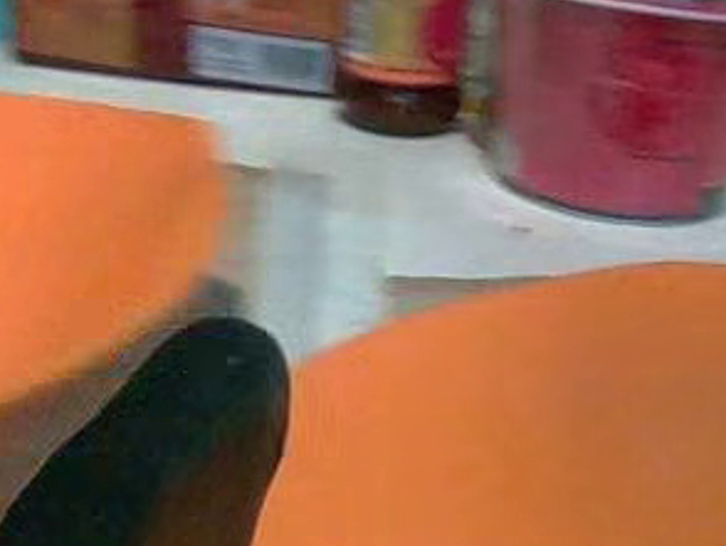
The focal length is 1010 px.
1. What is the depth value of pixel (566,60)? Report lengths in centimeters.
About 36.5 centimeters.
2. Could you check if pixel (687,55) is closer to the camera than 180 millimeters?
No.
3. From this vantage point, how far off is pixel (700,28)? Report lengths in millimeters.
About 343 millimeters.
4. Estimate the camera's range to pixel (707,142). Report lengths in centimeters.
About 36.8 centimeters.
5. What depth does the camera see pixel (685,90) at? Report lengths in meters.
About 0.356 meters.
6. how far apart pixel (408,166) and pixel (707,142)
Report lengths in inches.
About 5.0 inches.
